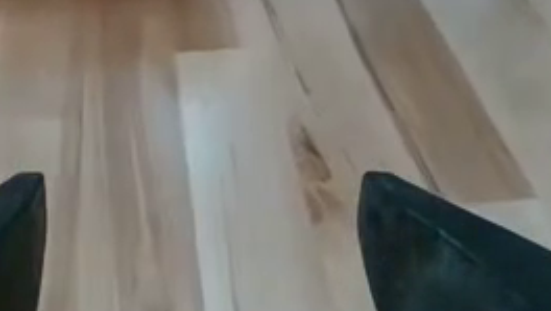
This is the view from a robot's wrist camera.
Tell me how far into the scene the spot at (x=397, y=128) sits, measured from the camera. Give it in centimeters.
30 cm.

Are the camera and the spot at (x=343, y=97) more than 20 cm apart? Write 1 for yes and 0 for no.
1

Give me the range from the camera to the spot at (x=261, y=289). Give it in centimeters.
24 cm.

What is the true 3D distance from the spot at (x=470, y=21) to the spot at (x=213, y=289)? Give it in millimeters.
200 mm.

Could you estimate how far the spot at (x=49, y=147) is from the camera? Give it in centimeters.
28 cm.

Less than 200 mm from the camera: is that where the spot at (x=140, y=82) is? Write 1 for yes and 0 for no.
0

